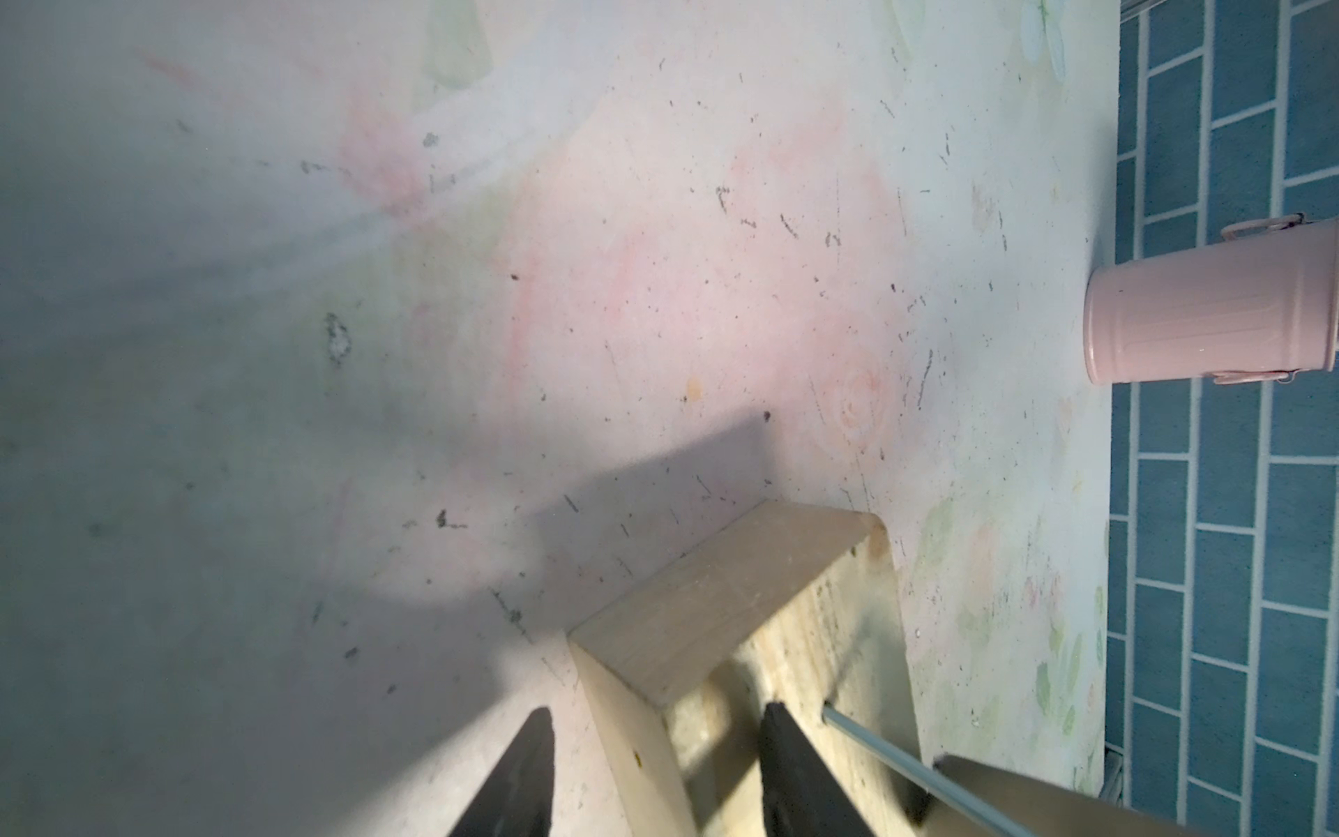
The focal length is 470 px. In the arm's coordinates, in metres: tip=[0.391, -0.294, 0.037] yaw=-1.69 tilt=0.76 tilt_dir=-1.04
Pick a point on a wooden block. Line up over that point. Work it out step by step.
Wooden block: pixel (724, 602)
Spot straight below the gripper: (654, 714)
Gap right in the picture ~ 0.019 m
Gap up in the picture ~ 0.017 m
Picture right, in the arm's axes = (cos(yaw), sin(yaw)) = (cos(-1.69), sin(-1.69)) = (-0.119, -0.993)
Picture up, in the arm's axes = (-sin(yaw), cos(yaw)) = (0.993, -0.119)
Move = gap right * picture right + gap up * picture up = 0.019 * (-0.119, -0.993) + 0.017 * (0.993, -0.119) = (0.015, -0.021) m
New position = tip + move = (0.391, -0.294) + (0.015, -0.021) = (0.406, -0.315) m
Length of the move = sqrt(0.015**2 + (-0.021)**2) = 0.026 m
Lined up already (within 0.02 m)? 0.026 >= 0.02, so no
